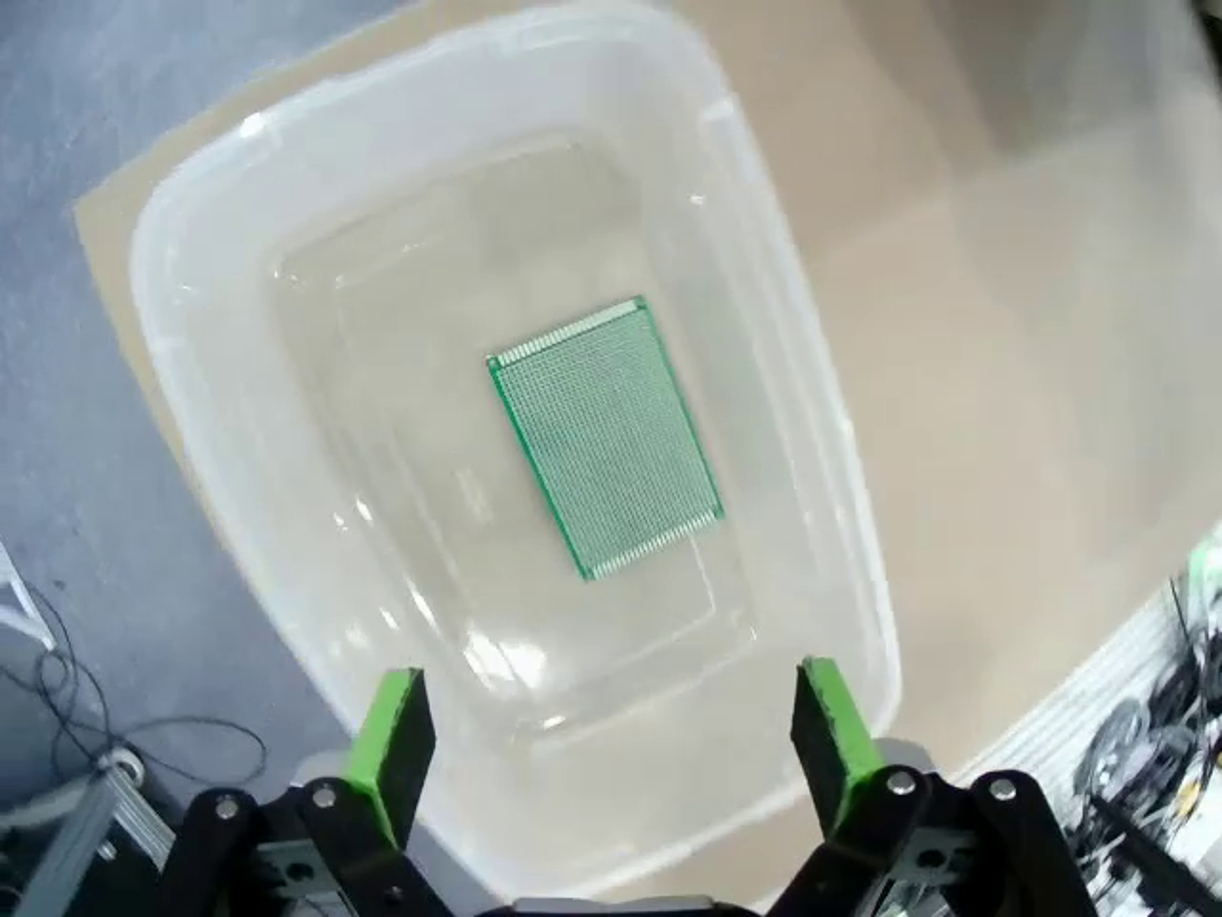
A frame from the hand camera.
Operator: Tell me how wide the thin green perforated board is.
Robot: approximately 78mm
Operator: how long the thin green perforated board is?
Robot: approximately 118mm
